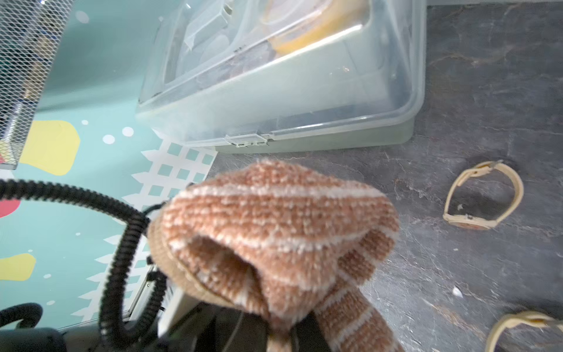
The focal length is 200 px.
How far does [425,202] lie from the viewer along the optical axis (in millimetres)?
223

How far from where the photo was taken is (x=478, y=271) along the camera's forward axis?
7.51 inches

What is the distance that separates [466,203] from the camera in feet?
0.67

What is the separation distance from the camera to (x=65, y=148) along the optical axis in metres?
0.39

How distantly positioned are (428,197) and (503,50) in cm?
16.3

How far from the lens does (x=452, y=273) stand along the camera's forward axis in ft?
0.66

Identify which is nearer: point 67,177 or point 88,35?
point 88,35

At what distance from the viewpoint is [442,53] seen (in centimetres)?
23.9

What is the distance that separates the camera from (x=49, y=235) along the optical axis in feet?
1.39

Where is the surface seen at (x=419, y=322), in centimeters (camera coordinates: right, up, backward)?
(15.0, -14.9, -20.8)

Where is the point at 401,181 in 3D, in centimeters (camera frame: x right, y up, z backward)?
(15.1, -1.1, -23.9)

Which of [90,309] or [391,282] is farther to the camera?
[90,309]

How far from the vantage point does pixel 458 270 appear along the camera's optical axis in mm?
198

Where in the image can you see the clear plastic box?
(305,91)

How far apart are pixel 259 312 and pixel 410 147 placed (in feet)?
0.84

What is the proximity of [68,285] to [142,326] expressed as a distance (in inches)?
24.76

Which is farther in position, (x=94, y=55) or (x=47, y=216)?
(x=47, y=216)

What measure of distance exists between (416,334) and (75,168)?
2.060ft
